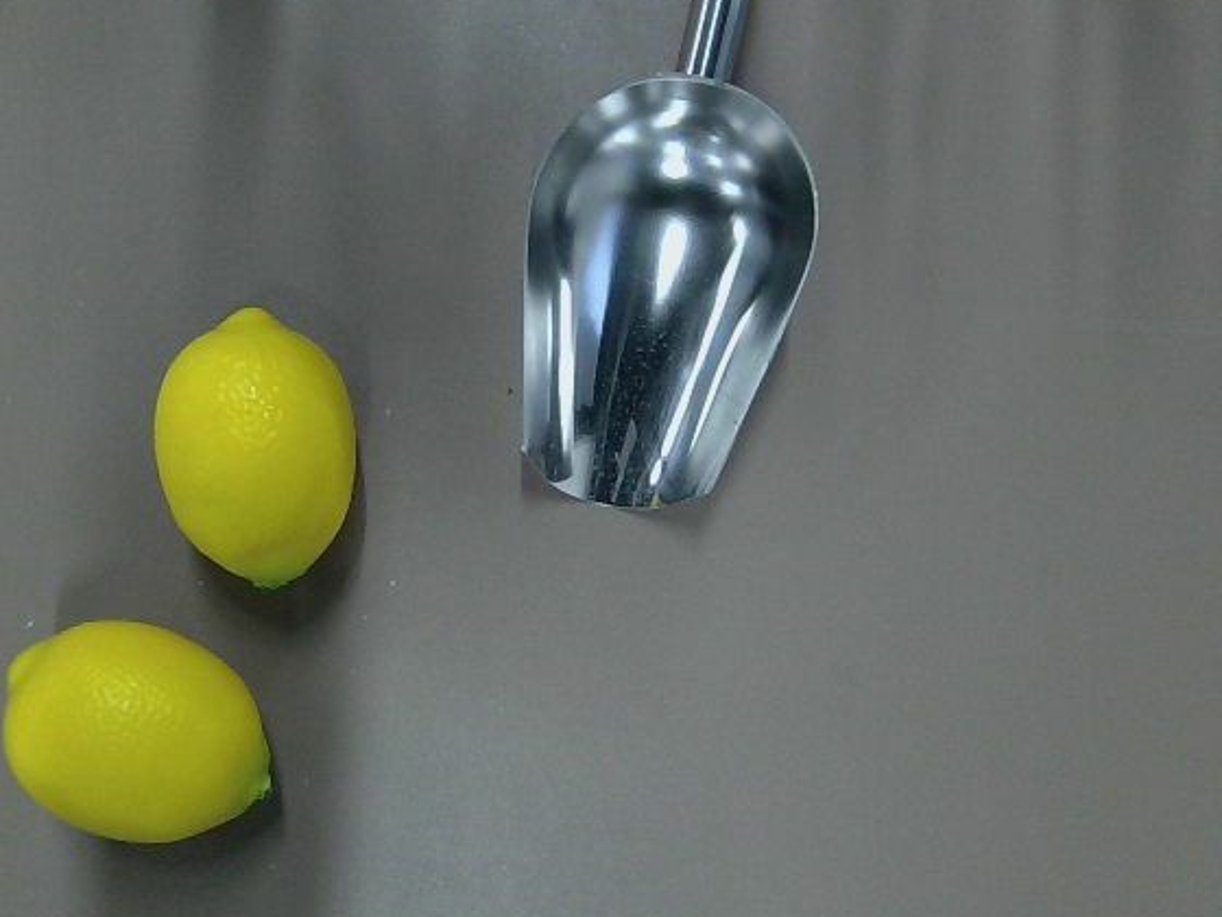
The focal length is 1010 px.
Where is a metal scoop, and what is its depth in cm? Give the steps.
Location: (668, 313)
Opposite edges: (654, 506), (684, 35)
Span in the image = sqrt((684 - 654)**2 + (506 - 35)**2) = 472 px
Actual span ~ 16.1 cm
Depth = focal length * actual span / span in the image = 1010 * 16.1 / 472 = 34.5 cm
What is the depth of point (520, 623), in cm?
37.6
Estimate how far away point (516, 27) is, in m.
0.380
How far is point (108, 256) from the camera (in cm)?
37.7
